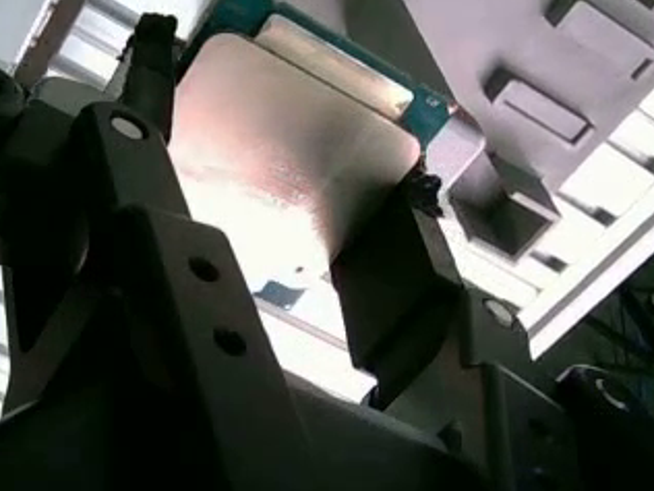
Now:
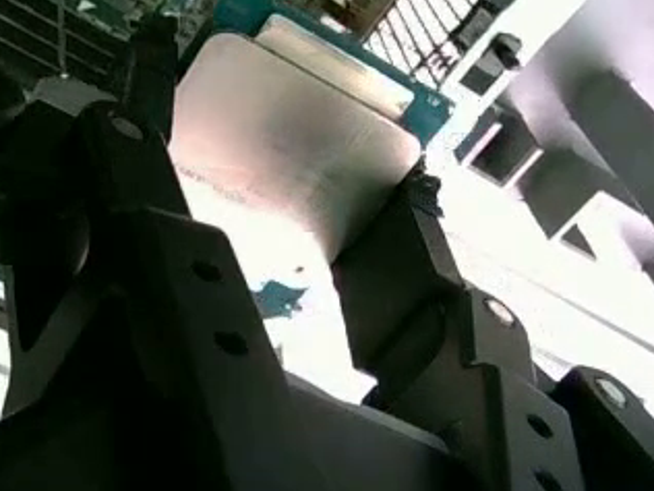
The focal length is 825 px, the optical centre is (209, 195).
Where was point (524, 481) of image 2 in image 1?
on the gripper
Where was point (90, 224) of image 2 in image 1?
on the gripper
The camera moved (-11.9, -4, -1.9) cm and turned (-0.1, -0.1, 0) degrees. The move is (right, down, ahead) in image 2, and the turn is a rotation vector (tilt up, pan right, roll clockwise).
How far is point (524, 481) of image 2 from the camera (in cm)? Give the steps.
In image 1: it moves with the camera, so can't triangulate
Depth by eye: about 8.2 cm
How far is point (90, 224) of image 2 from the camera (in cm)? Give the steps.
In image 1: it moves with the camera, so can't triangulate
Depth by eye: about 9.7 cm
